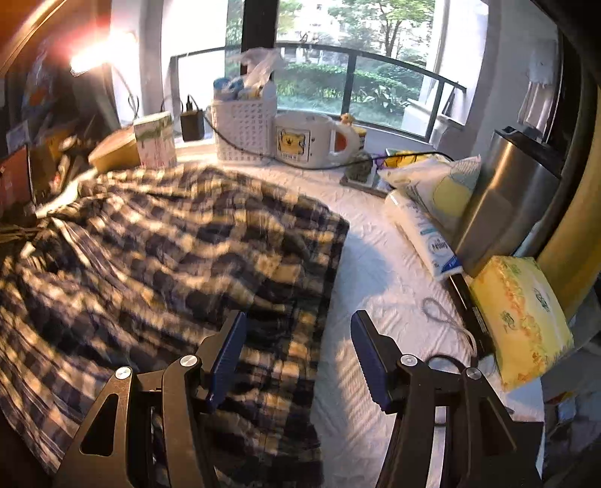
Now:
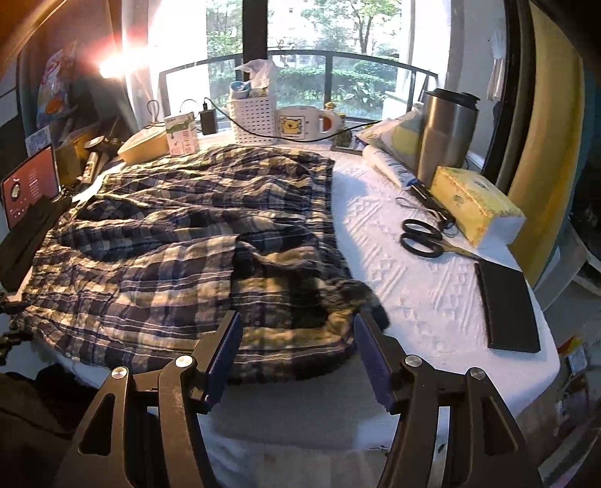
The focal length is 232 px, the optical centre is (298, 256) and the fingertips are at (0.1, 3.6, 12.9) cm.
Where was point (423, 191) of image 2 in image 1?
[463, 292]
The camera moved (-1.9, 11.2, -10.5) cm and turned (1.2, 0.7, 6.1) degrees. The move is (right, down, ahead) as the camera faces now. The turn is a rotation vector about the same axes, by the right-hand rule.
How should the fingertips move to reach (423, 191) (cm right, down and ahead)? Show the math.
Same point in image 1: (463, 292)
Lens distortion: too large to triangulate
Depth ≈ 28.2 cm
Right of the camera ≈ 17.5 cm
Down from the camera ≈ -9.2 cm
Offset = (right, down, depth) − fingertips = (17.5, -9.2, 28.2) − (0.1, 3.6, 12.9) = (17.4, -12.8, 15.3) cm
Between the fingers? no
